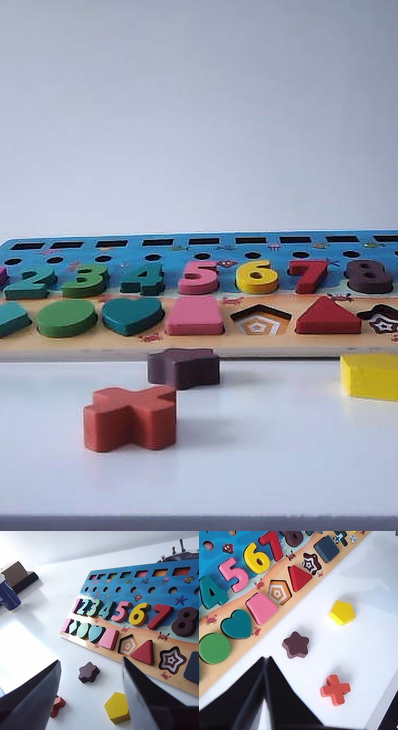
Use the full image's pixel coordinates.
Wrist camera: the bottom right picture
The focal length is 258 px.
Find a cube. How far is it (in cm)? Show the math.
Position in the image: (326, 548)
Edge pixels: (320, 539), (333, 557)
Size in pixels = sqrt((333 - 320)^2 + (557 - 539)^2) = 22 px
True size ≈ 3.4 cm
Distance from the camera = focal length * true size / size in pixels = 258 * 3.4 / 22 = 39.9 cm
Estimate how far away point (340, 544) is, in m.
0.425
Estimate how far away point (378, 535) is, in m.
0.473
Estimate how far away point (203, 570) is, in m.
0.314
